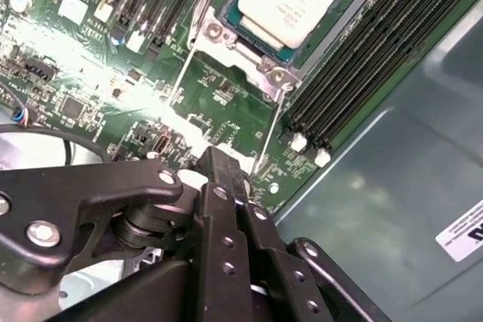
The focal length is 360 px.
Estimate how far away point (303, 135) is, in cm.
22.6
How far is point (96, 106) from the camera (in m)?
0.230
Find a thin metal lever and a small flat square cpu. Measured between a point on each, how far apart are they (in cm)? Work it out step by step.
Thin metal lever: pixel (187, 65), depth ~ 21.6 cm
Small flat square cpu: pixel (290, 5), depth ~ 19.2 cm
Gap in the image plane ~ 6.0 cm
Depth gap = 21.6 - 19.2 = 2.4 cm
Total distance = sqrt(gap in the image plane**2 + depth gap**2) = sqrt(6.0**2 + 2.4**2) = 6.5 cm
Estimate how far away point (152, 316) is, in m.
0.069
